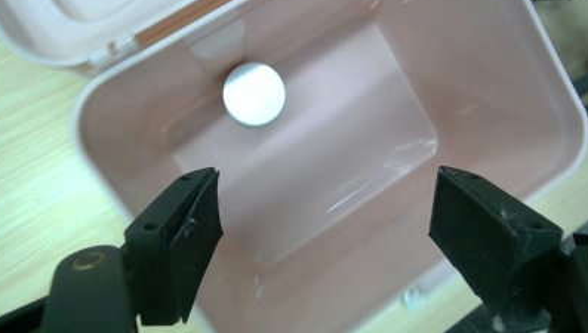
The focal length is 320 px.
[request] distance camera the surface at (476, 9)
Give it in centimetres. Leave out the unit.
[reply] 19.4
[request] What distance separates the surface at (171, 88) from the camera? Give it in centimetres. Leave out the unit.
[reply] 19.5
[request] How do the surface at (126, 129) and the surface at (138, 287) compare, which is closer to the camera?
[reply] surface at (138, 287)
